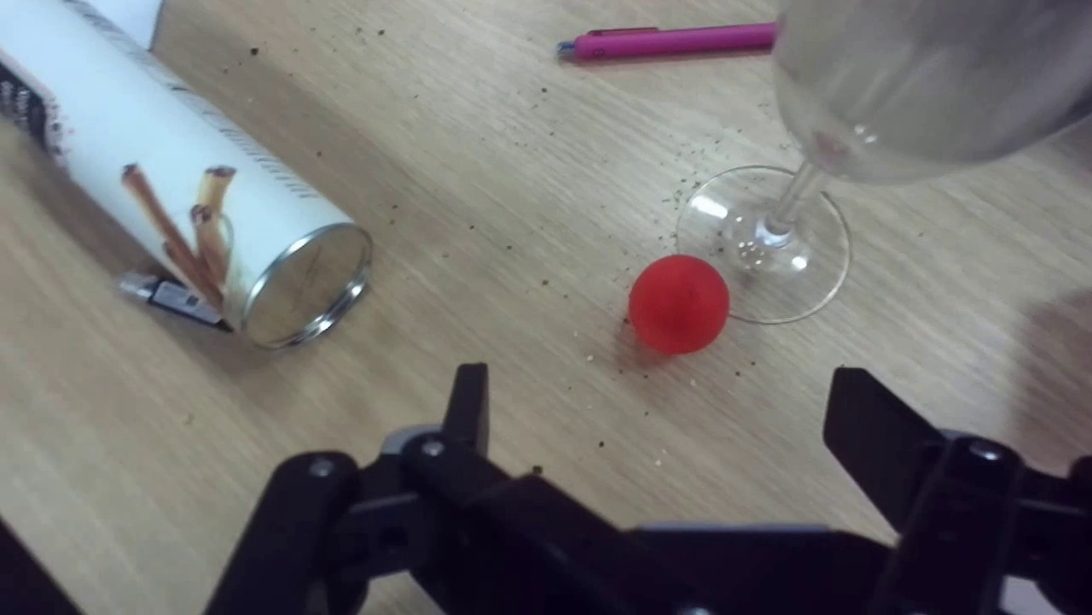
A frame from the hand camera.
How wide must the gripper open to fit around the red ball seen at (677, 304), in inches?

About 1.6 inches, judging by the image.

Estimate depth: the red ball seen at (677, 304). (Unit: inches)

The depth is 10.1 inches.

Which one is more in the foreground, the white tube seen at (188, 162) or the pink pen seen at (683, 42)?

Should be the white tube.

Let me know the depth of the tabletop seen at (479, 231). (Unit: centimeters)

It's about 31.8 centimeters away.

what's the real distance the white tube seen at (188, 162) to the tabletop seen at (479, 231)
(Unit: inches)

Somewhere around 5.2 inches.

